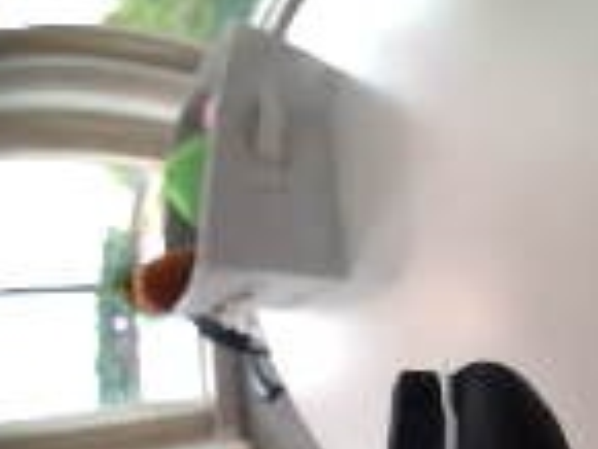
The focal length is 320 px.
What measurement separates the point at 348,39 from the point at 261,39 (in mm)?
112

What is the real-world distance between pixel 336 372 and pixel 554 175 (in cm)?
27.4

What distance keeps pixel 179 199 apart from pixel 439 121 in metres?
0.29

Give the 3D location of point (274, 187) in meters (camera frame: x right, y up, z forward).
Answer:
(-0.023, 0.035, 0.305)

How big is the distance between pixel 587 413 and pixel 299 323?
0.32 metres

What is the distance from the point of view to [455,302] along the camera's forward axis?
0.21 meters

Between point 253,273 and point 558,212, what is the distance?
232 millimetres

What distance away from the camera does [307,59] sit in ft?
1.30

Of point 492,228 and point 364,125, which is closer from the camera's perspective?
point 492,228

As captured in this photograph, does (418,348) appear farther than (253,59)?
No

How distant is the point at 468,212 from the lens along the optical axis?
0.718ft

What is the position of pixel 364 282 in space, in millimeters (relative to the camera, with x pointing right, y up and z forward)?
(62, -54, 297)

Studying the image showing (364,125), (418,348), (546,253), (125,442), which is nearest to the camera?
(546,253)

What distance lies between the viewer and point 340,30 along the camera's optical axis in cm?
41.7

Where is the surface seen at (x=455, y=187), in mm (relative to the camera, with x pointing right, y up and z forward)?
(119, 33, 232)

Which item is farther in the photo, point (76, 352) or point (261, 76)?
point (76, 352)

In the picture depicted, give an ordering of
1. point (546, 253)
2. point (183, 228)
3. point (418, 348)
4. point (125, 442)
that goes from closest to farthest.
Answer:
point (546, 253)
point (418, 348)
point (183, 228)
point (125, 442)

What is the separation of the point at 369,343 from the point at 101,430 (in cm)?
218.3

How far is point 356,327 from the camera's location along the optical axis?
0.30 metres

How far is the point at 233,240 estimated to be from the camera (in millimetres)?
264

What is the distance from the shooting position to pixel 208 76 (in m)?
0.46

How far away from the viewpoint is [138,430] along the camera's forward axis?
5.682 ft

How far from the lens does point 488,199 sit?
0.21m
